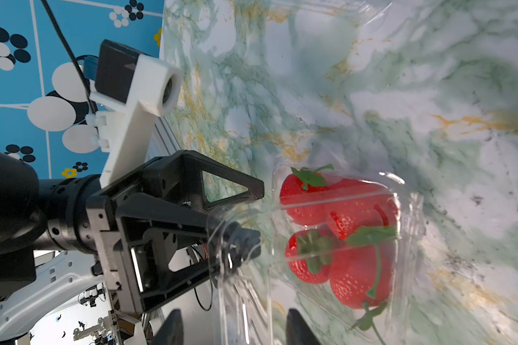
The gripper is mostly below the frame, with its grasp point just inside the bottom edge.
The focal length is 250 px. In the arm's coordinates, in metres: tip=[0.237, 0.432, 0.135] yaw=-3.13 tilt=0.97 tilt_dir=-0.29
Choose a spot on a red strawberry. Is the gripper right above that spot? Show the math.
Red strawberry: at (353, 268)
Going straight down, the gripper lands at: (355, 253)
Error right in the image ~ 0.000 m
Error up in the image ~ -0.009 m
Image right, in the arm's axes = (cos(yaw), sin(yaw)) = (cos(-3.13), sin(-3.13)) = (-1.000, -0.012)
Image up, in the arm's axes = (-sin(yaw), cos(yaw)) = (0.012, -1.000)
Move = error right * image right + error up * image up = 0.000 * (-1.000, -0.012) + (-0.009) * (0.012, -1.000) = (0.000, 0.009) m
Target = tip + move = (0.237, 0.432) + (0.000, 0.009) = (0.237, 0.441) m
Length of the move = sqrt(0.000**2 + 0.009**2) = 0.009 m
Lined up (within 0.02 m)? 0.009 < 0.02, so yes
